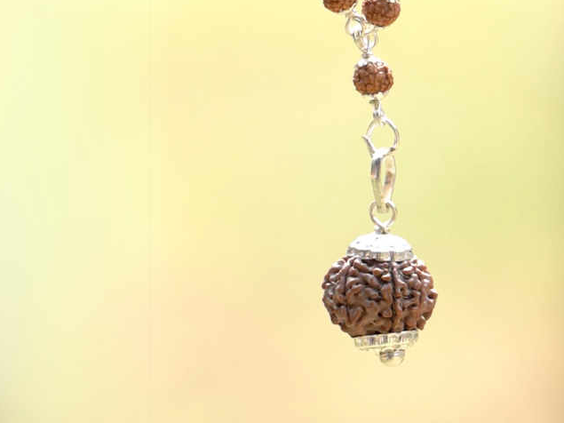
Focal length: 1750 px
Can you estimate how wide the silver base cap of pendant located at (381, 248) actually is?
(A) 0.023 metres
(B) 0.012 metres
(B) 0.012 metres
The rudraksha pendant bead located at (380, 295) width in m?
0.021 metres
How far would I have to move to get from the rudraksha pendant bead located at (380, 295) to the silver base cap of pendant located at (381, 248) in a straight line in m?
0.009 metres
